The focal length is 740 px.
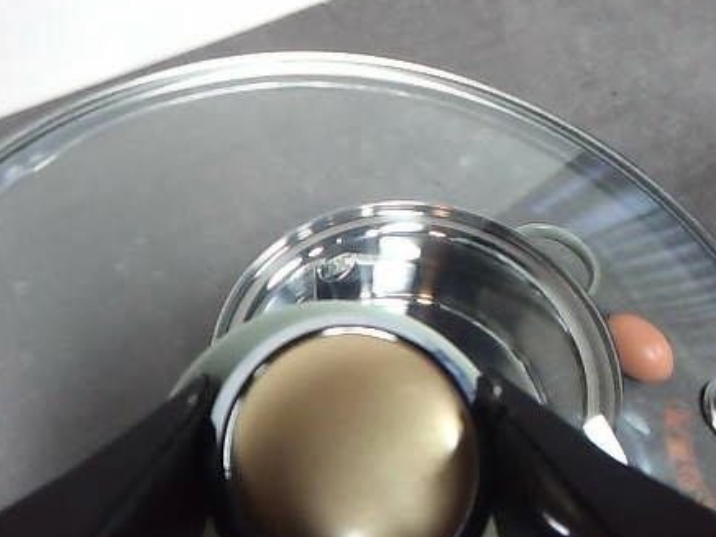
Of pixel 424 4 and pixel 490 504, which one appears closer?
pixel 490 504

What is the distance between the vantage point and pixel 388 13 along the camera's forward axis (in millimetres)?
855

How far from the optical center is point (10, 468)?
530 mm

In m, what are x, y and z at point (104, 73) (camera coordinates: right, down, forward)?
(-0.253, -0.195, 0.736)

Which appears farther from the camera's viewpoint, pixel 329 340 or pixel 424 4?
pixel 424 4

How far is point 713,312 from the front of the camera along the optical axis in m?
0.272

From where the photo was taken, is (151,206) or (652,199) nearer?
(652,199)

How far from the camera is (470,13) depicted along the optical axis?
2.817 feet

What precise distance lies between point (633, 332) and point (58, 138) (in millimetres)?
439

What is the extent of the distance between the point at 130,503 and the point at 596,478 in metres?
0.056

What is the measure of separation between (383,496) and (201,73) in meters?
0.191

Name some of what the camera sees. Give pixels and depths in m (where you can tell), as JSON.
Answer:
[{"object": "glass lid", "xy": [58, 278]}, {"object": "pot", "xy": [532, 327]}, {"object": "egg", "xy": [646, 348], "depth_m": 0.541}]

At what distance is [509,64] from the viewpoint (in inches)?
31.78

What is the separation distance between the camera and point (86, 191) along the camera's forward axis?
662mm

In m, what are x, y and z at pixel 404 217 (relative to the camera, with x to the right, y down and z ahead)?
(0.031, -0.034, 0.489)

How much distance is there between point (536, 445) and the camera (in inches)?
3.96

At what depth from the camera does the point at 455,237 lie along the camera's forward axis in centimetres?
48.8

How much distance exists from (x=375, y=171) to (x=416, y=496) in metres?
0.589
